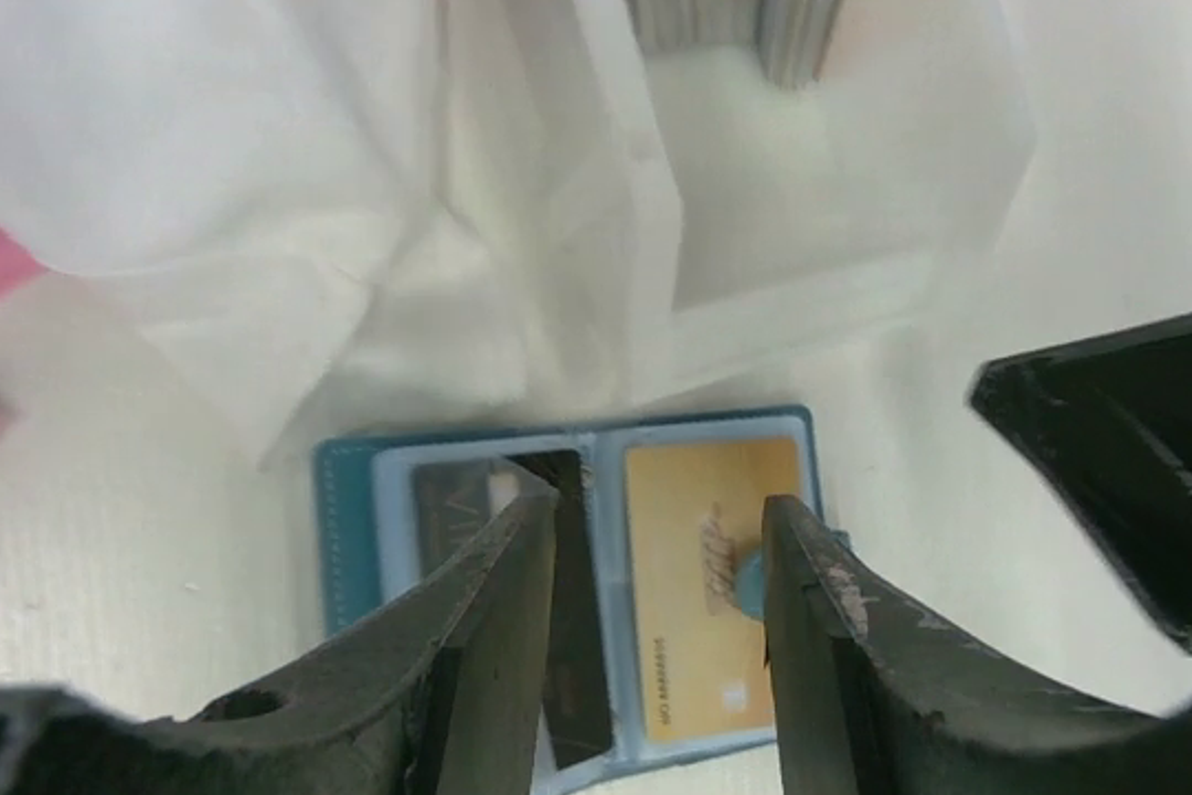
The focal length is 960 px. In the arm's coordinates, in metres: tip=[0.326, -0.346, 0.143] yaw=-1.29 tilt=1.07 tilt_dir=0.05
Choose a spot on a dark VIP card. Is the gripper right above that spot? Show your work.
Dark VIP card: pixel (462, 489)
Going straight down, the gripper lands at: (485, 527)
Error right in the image ≈ -0.012 m
Error up in the image ≈ 0.010 m
Image right, in the arm's axes = (cos(yaw), sin(yaw)) = (cos(-1.29), sin(-1.29)) = (0.277, -0.961)
Image up, in the arm's axes = (-sin(yaw), cos(yaw)) = (0.961, 0.277)
Move = error right × image right + error up × image up = -0.012 × (0.277, -0.961) + 0.010 × (0.961, 0.277) = (0.006, 0.014) m
New position = tip + move = (0.326, -0.346) + (0.006, 0.014) = (0.332, -0.332) m
Distance to move = √(0.006² + 0.014²) = 0.015 m
Lined up (within 0.02 m)? 0.015 < 0.02, so yes
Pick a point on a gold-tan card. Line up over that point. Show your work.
Gold-tan card: pixel (703, 484)
Going straight down, the gripper lands at: (485, 527)
Error right in the image ≈ 0.062 m
Error up in the image ≈ 0.012 m
Image right, in the arm's axes = (cos(yaw), sin(yaw)) = (cos(-1.29), sin(-1.29)) = (0.277, -0.961)
Image up, in the arm's axes = (-sin(yaw), cos(yaw)) = (0.961, 0.277)
Move = error right × image right + error up × image up = 0.062 × (0.277, -0.961) + 0.012 × (0.961, 0.277) = (0.029, -0.056) m
New position = tip + move = (0.326, -0.346) + (0.029, -0.056) = (0.355, -0.402) m
Distance to move = √(0.029² + (-0.056)²) = 0.063 m
Lined up to begin with (within 0.02 m)? 0.063 ≥ 0.02, so no
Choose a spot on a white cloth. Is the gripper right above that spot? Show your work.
White cloth: pixel (111, 51)
Going straight down, the gripper lands at: (485, 527)
Error right in the image ≈ -0.090 m
Error up in the image ≈ 0.095 m
Image right, in the arm's axes = (cos(yaw), sin(yaw)) = (cos(-1.29), sin(-1.29)) = (0.277, -0.961)
Image up, in the arm's axes = (-sin(yaw), cos(yaw)) = (0.961, 0.277)
Move = error right × image right + error up × image up = -0.090 × (0.277, -0.961) + 0.095 × (0.961, 0.277) = (0.066, 0.113) m
New position = tip + move = (0.326, -0.346) + (0.066, 0.113) = (0.392, -0.233) m
Distance to move = √(0.066² + 0.113²) = 0.131 m
Lined up (within 0.02 m)? 0.131 ≥ 0.02, so no
